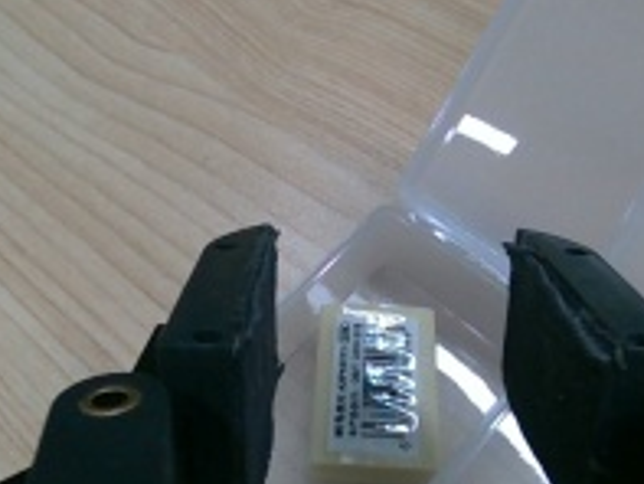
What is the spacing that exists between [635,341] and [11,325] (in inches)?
5.09

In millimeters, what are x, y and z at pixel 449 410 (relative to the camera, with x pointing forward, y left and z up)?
(141, -26, -34)

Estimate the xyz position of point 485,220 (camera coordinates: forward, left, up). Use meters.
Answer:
(0.142, -0.033, 0.004)

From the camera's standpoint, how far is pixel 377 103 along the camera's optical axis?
0.189m

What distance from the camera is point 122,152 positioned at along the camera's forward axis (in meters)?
0.181

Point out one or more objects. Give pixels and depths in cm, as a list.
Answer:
- small pale eraser [380, 394]: 13.1 cm

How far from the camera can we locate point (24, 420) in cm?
14.2

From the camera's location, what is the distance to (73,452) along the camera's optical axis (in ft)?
0.204

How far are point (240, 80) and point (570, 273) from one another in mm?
129

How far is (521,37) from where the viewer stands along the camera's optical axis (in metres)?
0.136

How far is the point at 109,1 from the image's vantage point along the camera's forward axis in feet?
0.702

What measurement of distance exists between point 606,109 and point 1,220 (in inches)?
5.34

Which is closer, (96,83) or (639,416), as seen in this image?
(639,416)

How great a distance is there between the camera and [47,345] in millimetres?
151

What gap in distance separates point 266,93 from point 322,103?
0.015m

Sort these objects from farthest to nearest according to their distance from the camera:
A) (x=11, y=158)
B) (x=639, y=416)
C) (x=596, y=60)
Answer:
(x=11, y=158) → (x=596, y=60) → (x=639, y=416)

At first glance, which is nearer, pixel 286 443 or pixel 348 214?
pixel 286 443

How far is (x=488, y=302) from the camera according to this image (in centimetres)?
15.4
